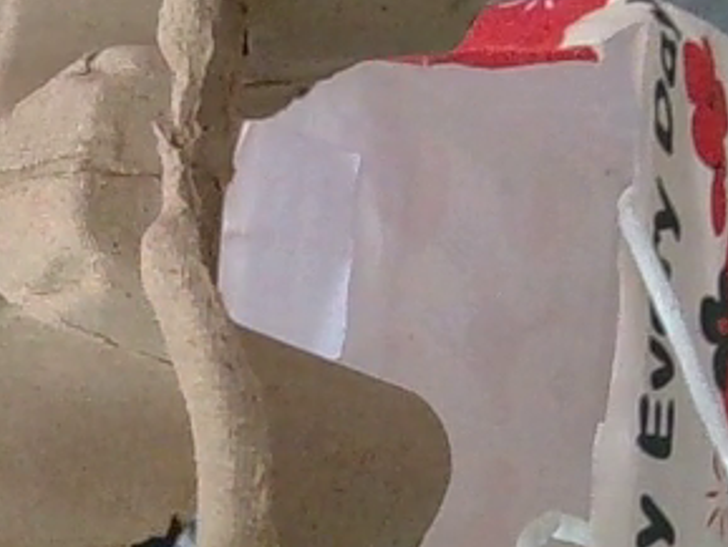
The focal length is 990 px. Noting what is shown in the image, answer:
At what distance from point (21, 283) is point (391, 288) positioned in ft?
0.736

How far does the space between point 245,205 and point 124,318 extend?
0.213 meters

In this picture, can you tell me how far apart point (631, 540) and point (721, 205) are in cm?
9.5

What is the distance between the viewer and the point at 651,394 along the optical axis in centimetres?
22.1

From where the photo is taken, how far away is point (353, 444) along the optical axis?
0.354 feet

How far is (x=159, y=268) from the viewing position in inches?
3.31

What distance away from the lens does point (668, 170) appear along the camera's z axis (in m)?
0.240

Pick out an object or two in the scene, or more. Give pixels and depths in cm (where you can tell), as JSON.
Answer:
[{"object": "bag", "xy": [716, 341], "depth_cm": 26.0}, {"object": "carrier", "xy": [164, 213]}]

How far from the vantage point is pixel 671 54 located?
0.247 meters

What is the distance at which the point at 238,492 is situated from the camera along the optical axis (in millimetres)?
75

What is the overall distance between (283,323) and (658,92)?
0.448 ft

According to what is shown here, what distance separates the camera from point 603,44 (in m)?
0.245

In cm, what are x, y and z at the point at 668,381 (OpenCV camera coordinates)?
(6.6, 2.4, 22.7)

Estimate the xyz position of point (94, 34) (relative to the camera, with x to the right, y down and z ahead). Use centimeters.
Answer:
(-4.0, -3.6, 14.4)

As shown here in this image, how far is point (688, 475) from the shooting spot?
9.34 inches
